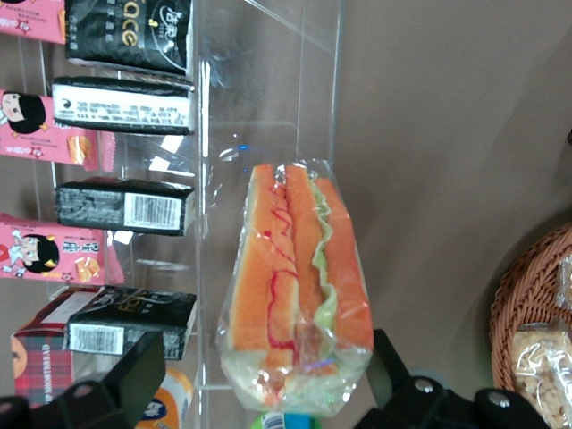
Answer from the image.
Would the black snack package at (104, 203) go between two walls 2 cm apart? no
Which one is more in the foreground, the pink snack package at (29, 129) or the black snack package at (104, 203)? the black snack package
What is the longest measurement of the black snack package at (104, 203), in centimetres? 7.7 cm
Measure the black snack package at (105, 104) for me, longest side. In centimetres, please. 7.4 cm
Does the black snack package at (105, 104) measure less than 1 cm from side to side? no
